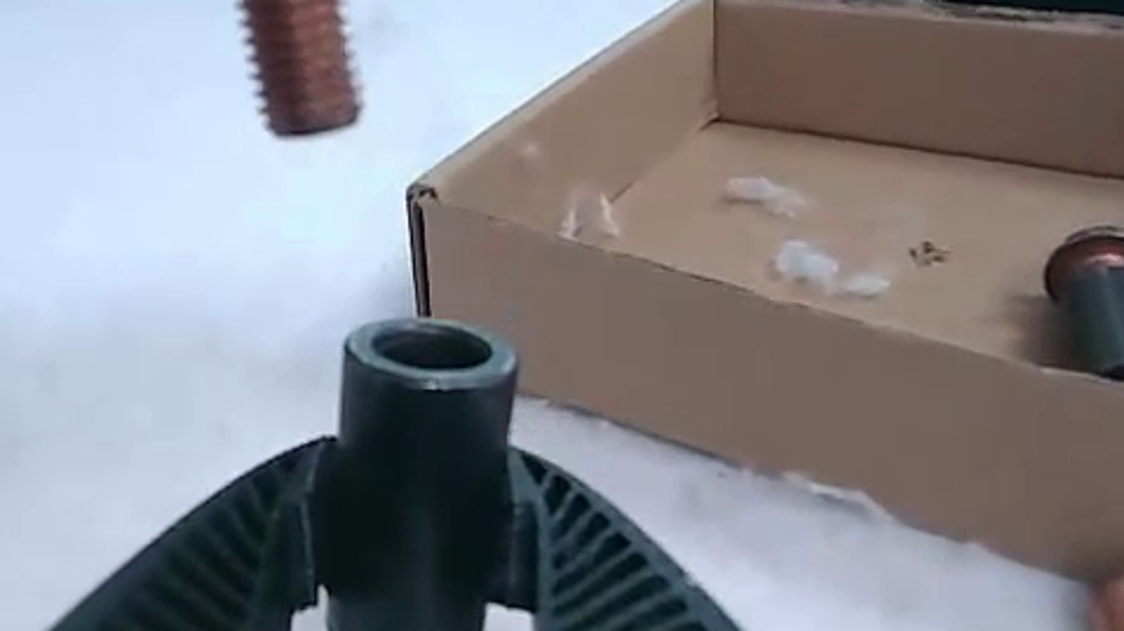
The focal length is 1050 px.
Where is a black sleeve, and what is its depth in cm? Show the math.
Position in the image: (423, 568)
Edges: (318, 493), (510, 500)
Apparent size = sqrt((510 - 318)**2 + (500 - 493)**2) = 192 px
Physical size ~ 2.3 cm
Depth = focal length * physical size / apparent size = 1050 * 2.3 / 192 = 12.6 cm
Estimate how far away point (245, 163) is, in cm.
36.9
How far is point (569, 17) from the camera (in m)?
0.459
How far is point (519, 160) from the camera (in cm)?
24.5
